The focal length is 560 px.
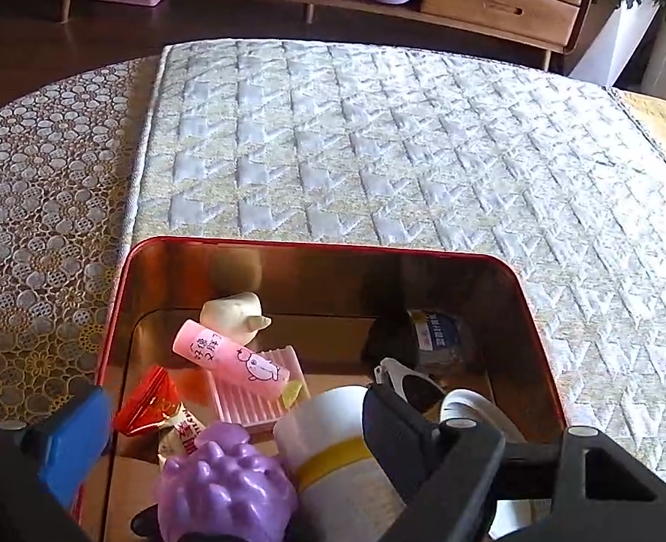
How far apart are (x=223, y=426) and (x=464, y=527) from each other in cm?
15.1

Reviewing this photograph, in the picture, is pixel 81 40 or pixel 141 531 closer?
pixel 141 531

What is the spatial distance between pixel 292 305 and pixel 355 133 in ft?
0.649

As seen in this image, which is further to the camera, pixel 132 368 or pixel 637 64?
pixel 637 64

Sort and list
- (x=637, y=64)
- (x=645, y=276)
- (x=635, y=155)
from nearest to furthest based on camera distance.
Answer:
(x=645, y=276) → (x=635, y=155) → (x=637, y=64)

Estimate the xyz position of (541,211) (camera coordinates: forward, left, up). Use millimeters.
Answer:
(404, -159, 44)

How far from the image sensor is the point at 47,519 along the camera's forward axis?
0.198 feet

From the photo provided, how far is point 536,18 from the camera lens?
1.500 m

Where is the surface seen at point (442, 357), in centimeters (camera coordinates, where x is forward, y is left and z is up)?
(27.0, -5.4, -4.2)

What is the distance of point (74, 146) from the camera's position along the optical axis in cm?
37.5

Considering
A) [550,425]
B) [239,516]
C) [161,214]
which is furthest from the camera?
[161,214]

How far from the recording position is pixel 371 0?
1.508m

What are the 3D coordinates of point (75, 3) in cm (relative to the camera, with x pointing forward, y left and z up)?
(161.8, 85.0, 92.6)

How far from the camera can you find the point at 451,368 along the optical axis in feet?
0.907

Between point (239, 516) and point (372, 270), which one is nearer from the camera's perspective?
point (239, 516)

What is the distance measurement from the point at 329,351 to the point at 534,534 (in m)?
0.219

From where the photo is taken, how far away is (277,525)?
17.9cm

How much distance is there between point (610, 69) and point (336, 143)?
163.2 centimetres

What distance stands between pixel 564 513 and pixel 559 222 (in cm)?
36.7

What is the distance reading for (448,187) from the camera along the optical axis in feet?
1.318

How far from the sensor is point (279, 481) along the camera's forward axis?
186mm

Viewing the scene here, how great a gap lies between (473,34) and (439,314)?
1.584 metres

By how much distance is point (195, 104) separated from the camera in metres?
0.411
